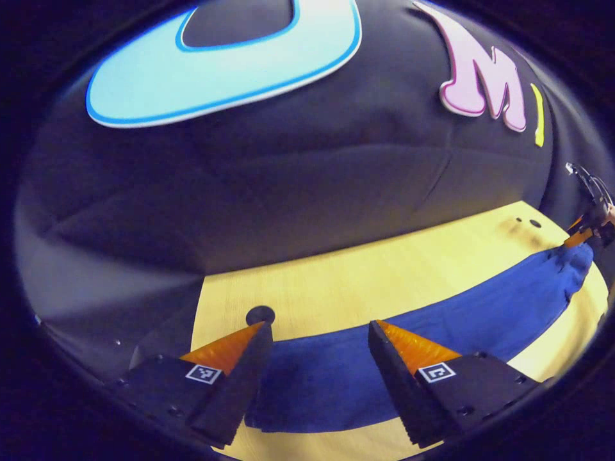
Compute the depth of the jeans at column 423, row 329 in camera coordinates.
roughly 24.1 centimeters
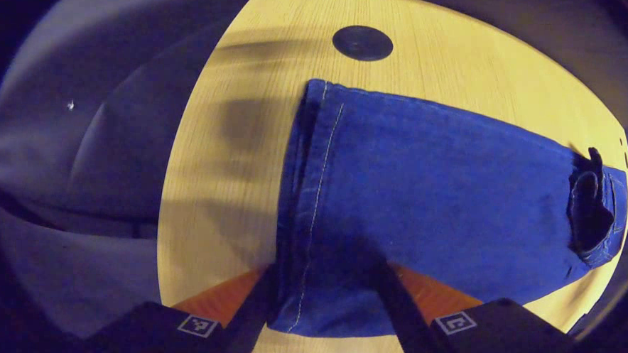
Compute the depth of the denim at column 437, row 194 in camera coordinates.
roughly 13.5 centimeters
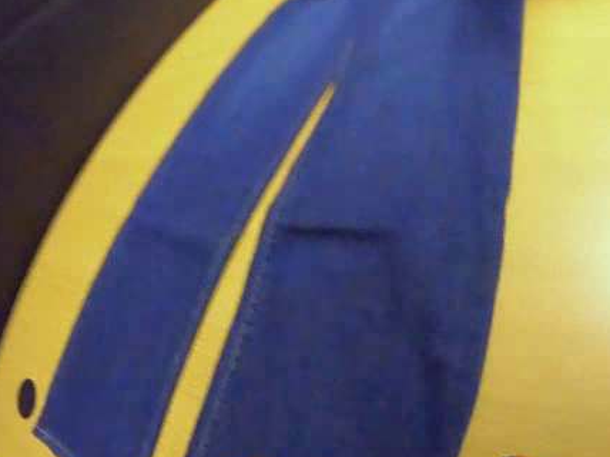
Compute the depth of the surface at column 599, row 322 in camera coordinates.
roughly 19.3 centimeters
